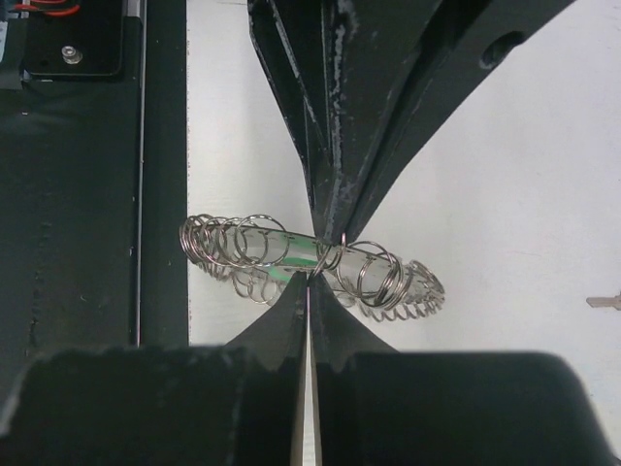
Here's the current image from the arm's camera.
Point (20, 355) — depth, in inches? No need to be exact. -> About 9 in from the camera.
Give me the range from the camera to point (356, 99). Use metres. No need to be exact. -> 0.08 m.
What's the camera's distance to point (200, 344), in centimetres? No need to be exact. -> Somewhere near 26 cm.
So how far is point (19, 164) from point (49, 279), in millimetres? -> It's about 89 mm.
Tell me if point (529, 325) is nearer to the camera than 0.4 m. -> Yes
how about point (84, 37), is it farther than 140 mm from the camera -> Yes
